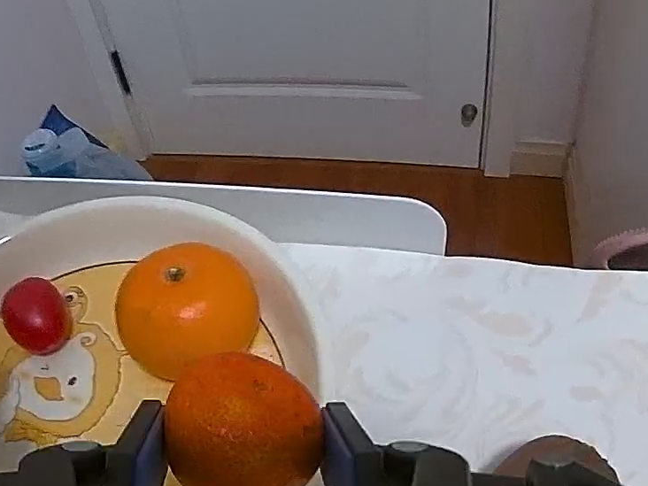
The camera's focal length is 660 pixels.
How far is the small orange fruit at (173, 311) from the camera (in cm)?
26.2
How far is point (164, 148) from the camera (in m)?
1.53
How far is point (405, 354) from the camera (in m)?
0.27
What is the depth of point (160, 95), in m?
1.40
